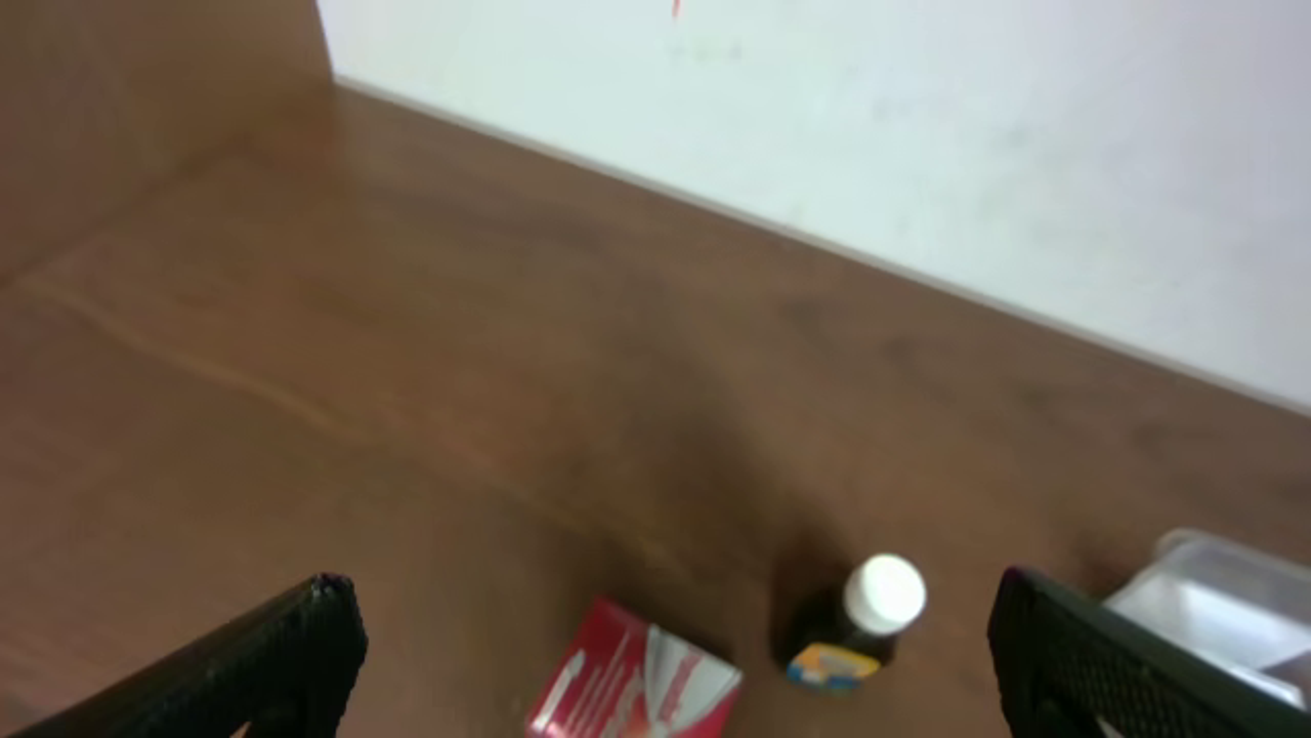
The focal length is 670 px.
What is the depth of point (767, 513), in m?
0.43
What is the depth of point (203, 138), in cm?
57.8
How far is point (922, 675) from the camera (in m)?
0.38
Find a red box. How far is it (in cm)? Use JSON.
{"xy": [640, 685], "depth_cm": 32.6}
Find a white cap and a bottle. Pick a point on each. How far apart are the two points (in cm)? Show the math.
White cap: pixel (885, 595), depth ≈ 28.9 cm
Bottle: pixel (849, 624), depth ≈ 30.4 cm
Offset across the image ≈ 2.2 cm
Depth offset = 30.4 - 28.9 = 1.5 cm
Distance = √(offset across the image² + depth offset²) = √(2.2² + 1.5²) = 2.7 cm
